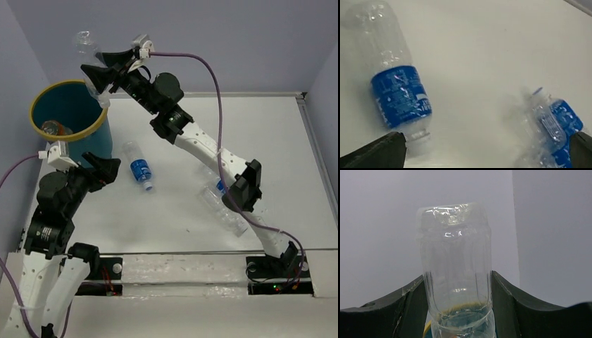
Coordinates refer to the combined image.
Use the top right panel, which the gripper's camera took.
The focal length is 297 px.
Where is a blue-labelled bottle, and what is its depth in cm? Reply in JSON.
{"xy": [395, 85], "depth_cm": 36.7}
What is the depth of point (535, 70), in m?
0.649
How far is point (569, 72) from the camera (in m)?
0.742
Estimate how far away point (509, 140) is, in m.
0.534
